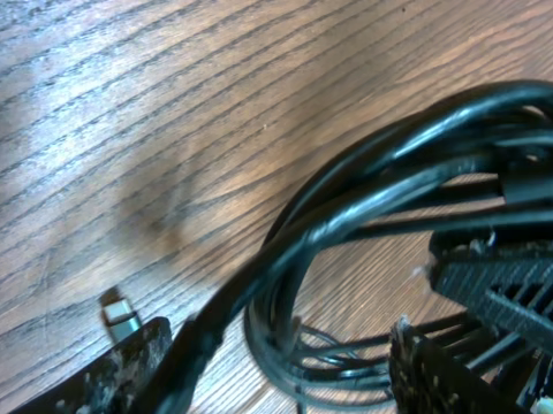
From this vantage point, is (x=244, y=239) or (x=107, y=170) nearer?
(x=107, y=170)

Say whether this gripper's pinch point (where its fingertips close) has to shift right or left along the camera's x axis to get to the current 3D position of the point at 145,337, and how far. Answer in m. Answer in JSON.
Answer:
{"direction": "left", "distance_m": 0.029}

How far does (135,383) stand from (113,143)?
0.082 m

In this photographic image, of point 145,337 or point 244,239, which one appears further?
point 244,239

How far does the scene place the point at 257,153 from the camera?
0.163m

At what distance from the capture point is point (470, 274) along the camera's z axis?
10.8 centimetres

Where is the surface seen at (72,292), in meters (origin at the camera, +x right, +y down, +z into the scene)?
(-0.069, 0.029, 0.128)

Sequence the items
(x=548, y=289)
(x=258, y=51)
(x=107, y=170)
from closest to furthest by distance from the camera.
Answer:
1. (x=548, y=289)
2. (x=107, y=170)
3. (x=258, y=51)

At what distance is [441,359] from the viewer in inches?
2.78

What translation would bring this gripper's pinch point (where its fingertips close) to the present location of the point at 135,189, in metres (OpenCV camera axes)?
(-0.052, -0.040, 0.039)

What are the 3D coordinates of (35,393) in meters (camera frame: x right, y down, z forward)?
(-0.081, 0.063, 0.127)

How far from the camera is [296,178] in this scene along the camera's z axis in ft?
0.588

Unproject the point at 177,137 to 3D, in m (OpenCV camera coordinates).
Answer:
(-0.036, -0.026, 0.140)

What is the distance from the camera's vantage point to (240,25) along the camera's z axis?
0.480 feet

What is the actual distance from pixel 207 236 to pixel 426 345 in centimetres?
10.1

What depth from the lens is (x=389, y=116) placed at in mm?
213

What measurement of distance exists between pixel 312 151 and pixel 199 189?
2.41 inches

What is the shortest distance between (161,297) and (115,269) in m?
0.022

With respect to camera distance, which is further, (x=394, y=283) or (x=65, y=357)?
(x=394, y=283)

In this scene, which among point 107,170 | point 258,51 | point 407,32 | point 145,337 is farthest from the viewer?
point 407,32

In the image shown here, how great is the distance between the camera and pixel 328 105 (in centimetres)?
18.3

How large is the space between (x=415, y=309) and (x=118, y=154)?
0.764 feet

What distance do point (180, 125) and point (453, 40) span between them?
0.640 ft

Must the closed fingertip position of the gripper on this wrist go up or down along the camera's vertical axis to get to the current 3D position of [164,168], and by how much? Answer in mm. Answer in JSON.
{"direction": "up", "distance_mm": 48}

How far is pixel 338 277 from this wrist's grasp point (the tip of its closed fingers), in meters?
0.122

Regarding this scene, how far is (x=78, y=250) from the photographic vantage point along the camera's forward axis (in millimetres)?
127

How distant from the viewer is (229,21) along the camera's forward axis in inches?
5.66
